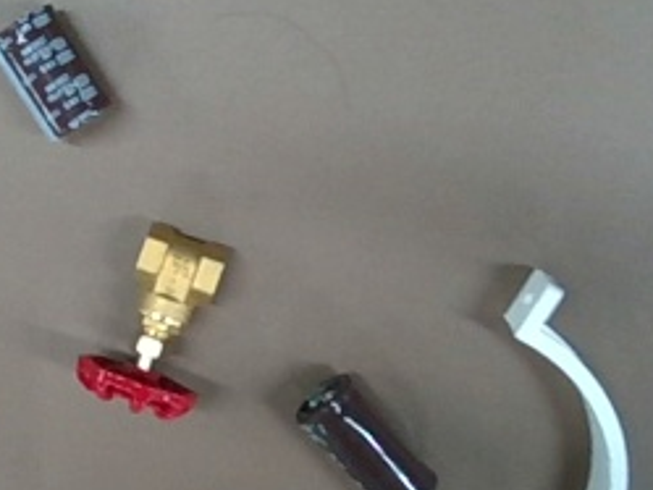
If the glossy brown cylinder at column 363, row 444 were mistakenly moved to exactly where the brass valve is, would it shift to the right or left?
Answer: Left.
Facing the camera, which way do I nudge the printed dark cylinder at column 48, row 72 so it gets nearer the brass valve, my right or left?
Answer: Left.
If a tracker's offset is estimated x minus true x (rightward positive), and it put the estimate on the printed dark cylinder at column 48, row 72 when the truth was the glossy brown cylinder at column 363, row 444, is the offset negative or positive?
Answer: Negative.
